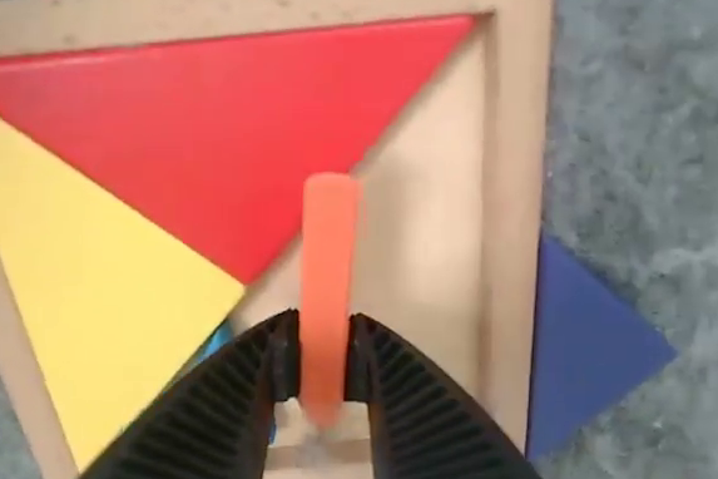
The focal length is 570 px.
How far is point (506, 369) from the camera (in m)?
0.14
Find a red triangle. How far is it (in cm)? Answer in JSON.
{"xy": [218, 115], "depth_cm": 11.4}
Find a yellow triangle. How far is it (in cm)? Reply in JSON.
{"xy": [93, 291], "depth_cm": 12.9}
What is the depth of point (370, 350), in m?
0.11
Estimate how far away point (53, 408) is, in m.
0.14
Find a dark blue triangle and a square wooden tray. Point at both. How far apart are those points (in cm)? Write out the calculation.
Dark blue triangle: at (589, 346), depth ≈ 14.0 cm
Square wooden tray: at (511, 129), depth ≈ 11.8 cm
Offset across the image ≈ 5.5 cm
Depth offset = 14.0 - 11.8 = 2.2 cm
Distance = √(offset across the image² + depth offset²) = √(5.5² + 2.2²) = 5.9 cm
